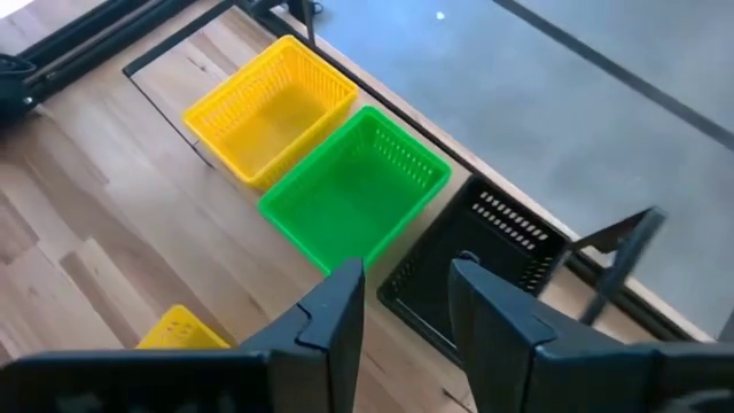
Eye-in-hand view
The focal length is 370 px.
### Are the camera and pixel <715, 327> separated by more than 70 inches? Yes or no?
no

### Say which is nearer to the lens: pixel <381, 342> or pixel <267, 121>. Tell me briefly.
Pixel <381, 342> sits closer.

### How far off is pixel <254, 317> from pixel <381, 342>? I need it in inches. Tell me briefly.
I get 5.7 inches.

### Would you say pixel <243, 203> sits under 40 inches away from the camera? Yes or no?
yes

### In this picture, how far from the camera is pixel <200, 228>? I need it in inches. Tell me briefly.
Close to 17.9 inches.

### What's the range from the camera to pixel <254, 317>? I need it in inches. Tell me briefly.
Around 16.4 inches.

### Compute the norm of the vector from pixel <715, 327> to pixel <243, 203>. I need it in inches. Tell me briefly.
It comes to 62.5 inches.

